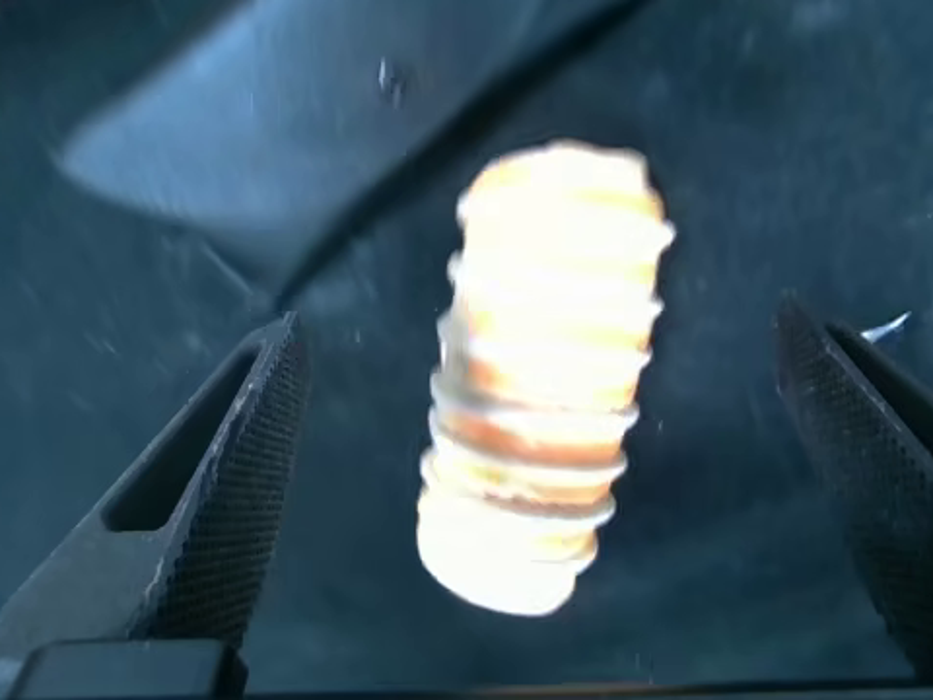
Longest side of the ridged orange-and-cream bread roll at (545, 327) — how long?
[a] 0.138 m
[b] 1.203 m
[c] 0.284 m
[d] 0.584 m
a
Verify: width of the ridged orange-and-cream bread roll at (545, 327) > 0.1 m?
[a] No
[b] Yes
a
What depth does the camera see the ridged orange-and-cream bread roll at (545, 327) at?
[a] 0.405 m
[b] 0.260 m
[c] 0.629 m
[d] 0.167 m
d
